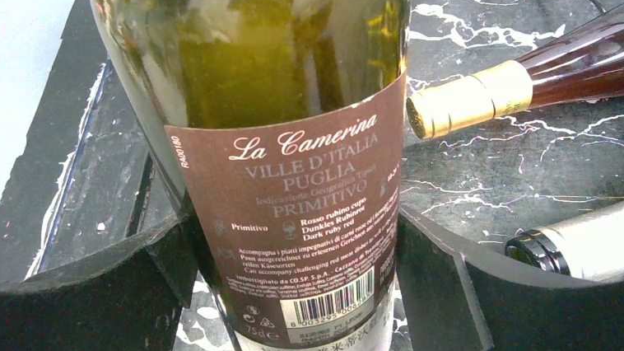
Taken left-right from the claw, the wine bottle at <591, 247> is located 0.121 metres right.
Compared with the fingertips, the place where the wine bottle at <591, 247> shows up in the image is lower.
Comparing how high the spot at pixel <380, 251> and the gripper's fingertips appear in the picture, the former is lower.
